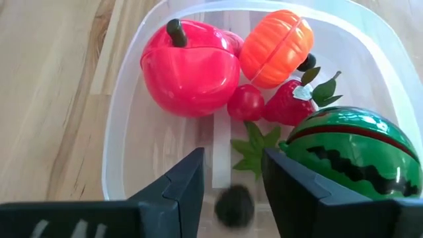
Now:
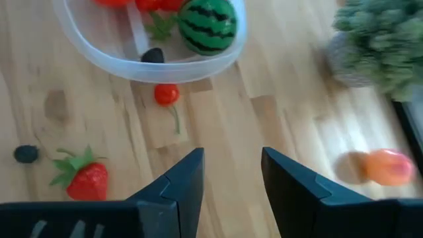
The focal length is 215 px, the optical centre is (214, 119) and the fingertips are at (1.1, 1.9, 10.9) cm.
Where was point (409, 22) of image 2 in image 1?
out of view
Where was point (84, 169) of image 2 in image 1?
out of view
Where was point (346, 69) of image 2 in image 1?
out of view
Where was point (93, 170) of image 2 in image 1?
out of view
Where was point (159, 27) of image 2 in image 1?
[255, 145]
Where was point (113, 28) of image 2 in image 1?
[188, 143]
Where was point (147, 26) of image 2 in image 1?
[236, 145]
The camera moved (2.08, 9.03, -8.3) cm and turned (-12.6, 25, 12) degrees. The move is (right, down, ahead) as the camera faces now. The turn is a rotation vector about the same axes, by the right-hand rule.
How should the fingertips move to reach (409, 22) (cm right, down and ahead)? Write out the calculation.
Match in image 1: out of view, so can't triangulate
Depth ≈ 21.3 cm
Right of the camera ≈ 19.5 cm
Down from the camera ≈ -9.7 cm
Offset = (right, down, depth) - fingertips = (19.5, -9.7, 21.3) - (1.1, 1.9, 10.9) = (18.4, -11.6, 10.4) cm
If I closed now, would that point be between the fingertips? no
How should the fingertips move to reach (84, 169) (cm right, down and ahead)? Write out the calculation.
Match in image 1: out of view, so can't triangulate
Depth ≈ 17.0 cm
Right of the camera = (x - centre x) · depth / focal length = (84 - 214) · 17.0 / 215 = -10.3 cm
Down from the camera = (y - centre y) · depth / focal length = (169 - 119) · 17.0 / 215 = 4.0 cm
Offset = (right, down, depth) - fingertips = (-10.3, 4.0, 17.0) - (1.1, 1.9, 10.9) = (-11.4, 2.1, 6.1) cm
If I closed now, would that point be between the fingertips? no
